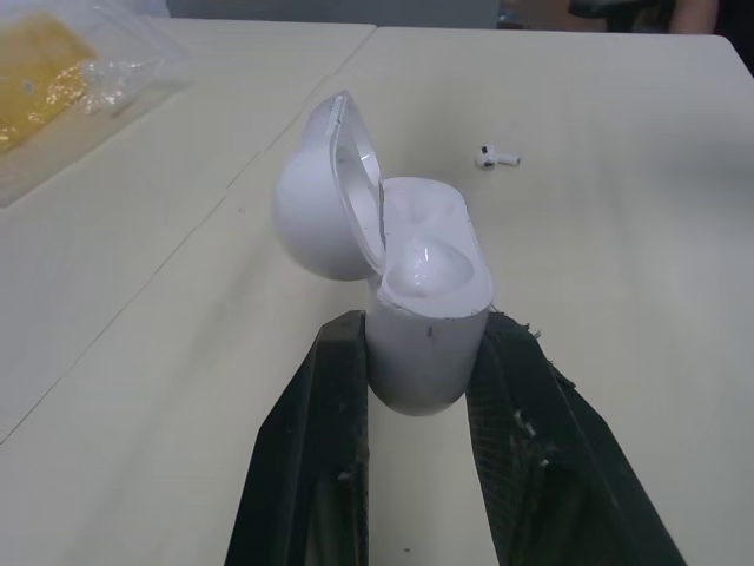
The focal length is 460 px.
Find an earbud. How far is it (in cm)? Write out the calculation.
Location: (488, 158)
Opposite edges: (476, 157), (518, 157)
Apparent span = 518 − 476 = 42 px
Real span ≈ 2.8 cm
Depth = focal length × real span / apparent span = 460 × 2.8 / 42 = 30.7 cm
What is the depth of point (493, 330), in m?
0.08
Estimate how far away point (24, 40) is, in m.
0.39
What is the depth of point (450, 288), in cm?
7.2
